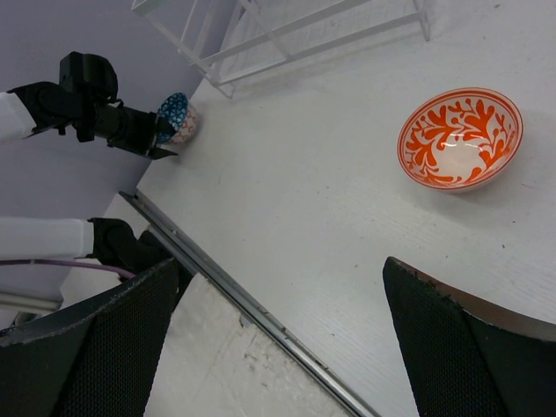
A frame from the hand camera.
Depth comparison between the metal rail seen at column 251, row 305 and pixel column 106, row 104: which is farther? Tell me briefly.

My answer is pixel column 106, row 104.

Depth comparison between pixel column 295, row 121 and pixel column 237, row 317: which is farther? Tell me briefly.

My answer is pixel column 295, row 121.

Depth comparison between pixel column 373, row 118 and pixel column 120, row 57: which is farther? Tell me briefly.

My answer is pixel column 120, row 57.

